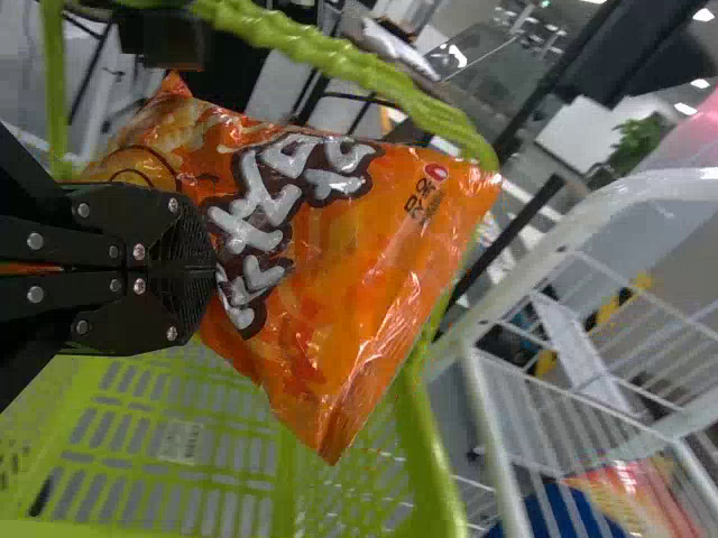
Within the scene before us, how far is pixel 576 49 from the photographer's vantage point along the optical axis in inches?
58.87

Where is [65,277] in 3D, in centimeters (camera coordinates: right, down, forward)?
(-7.2, 0.3, 10.5)

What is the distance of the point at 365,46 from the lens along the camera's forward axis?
3.467 feet

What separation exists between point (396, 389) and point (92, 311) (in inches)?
7.47

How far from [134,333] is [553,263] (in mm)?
249

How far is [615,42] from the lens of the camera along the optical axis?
4.734 ft

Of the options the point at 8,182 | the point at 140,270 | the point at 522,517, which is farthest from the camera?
the point at 522,517

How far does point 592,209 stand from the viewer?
0.27 m

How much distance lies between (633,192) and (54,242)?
286mm

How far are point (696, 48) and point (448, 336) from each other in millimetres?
1661

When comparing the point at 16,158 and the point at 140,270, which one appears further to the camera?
the point at 140,270

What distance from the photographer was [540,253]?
0.29 meters

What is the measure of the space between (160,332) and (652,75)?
1.82m

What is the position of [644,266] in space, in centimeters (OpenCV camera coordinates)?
(113.4, -0.1, 177.3)

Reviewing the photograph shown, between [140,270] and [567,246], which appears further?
[567,246]

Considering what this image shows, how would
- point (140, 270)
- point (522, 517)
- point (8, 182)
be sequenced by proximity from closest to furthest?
1. point (8, 182)
2. point (140, 270)
3. point (522, 517)

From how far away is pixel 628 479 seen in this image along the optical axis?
350mm

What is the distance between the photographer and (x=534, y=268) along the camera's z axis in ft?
0.96

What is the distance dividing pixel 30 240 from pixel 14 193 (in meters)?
0.01

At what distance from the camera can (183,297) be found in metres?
0.15

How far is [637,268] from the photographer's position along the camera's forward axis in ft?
5.88

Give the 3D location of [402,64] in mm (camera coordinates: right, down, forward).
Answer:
(101, -534, 1160)
